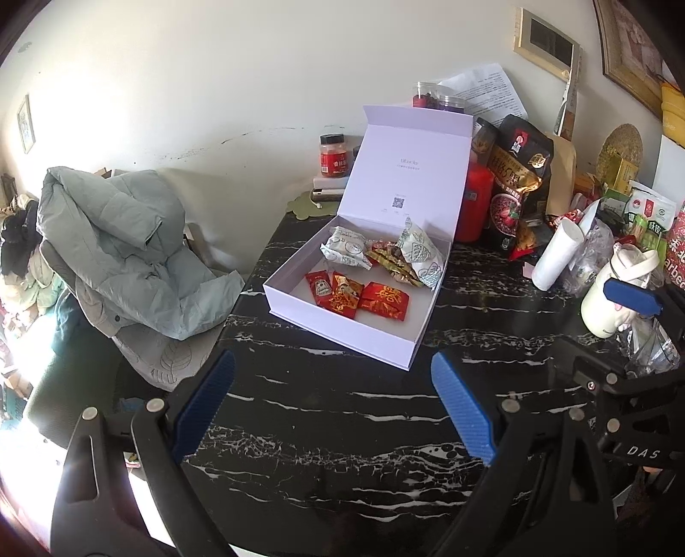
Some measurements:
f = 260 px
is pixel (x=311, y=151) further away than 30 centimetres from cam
Yes.
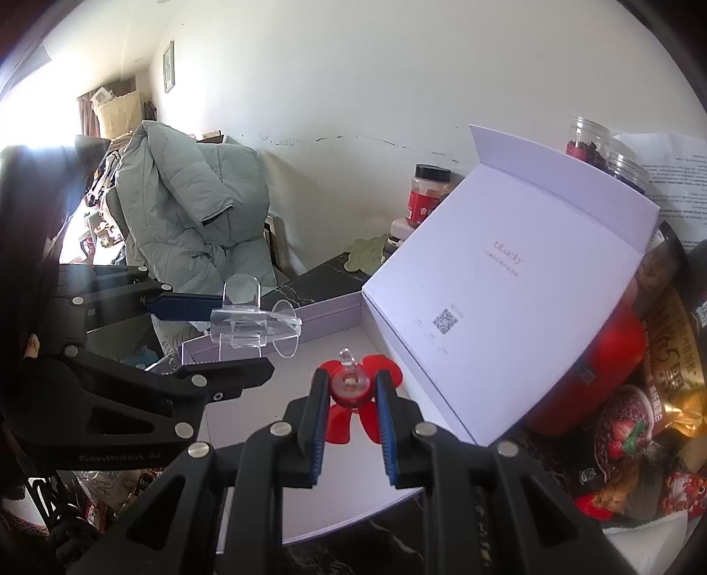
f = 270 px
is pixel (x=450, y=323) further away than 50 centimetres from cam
No.
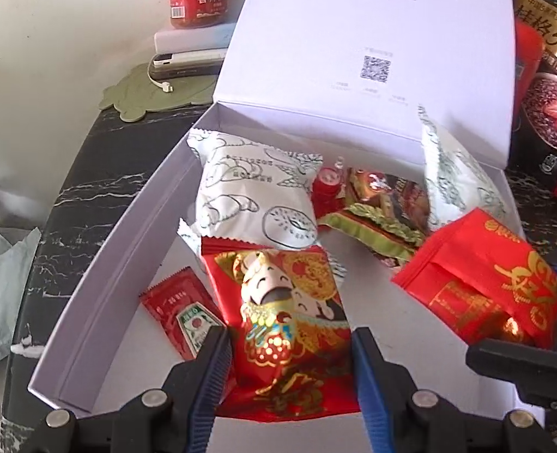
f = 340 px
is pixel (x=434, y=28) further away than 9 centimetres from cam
Yes.
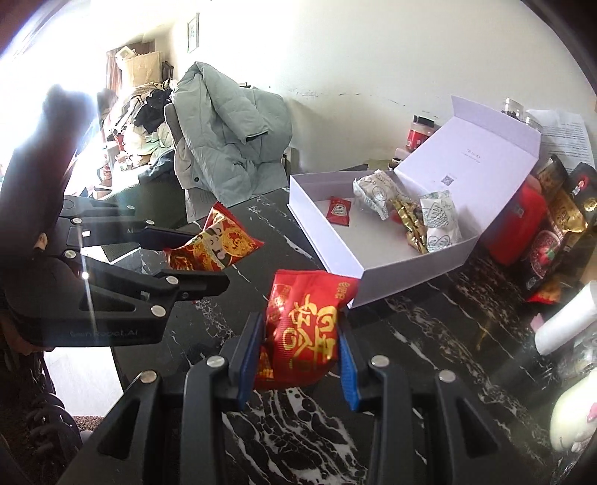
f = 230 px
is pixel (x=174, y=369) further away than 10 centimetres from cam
Yes.
